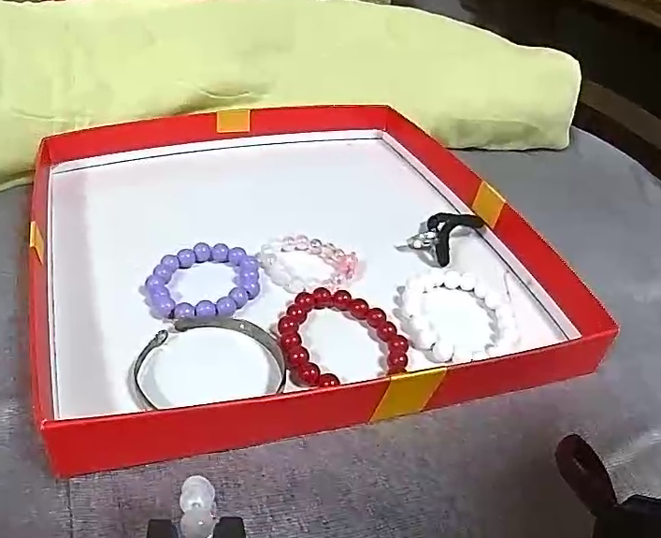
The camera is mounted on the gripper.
Prompt: quick q: the green cushion seen at (84, 74) farther from cam than the red box seen at (411, 394)?
Response: yes

Prompt: Does the gap between the lens and point (204, 138) exceed 210 millimeters?
Response: yes

Prompt: How far into the scene is point (637, 483), counting from the camera in millimetres? Number only.
Response: 223

Prompt: Distance from camera to point (352, 136): does it exceed 900 millimeters?
Response: no

Prompt: Is point (78, 211) out past 410 millimeters from the camera?
Response: no

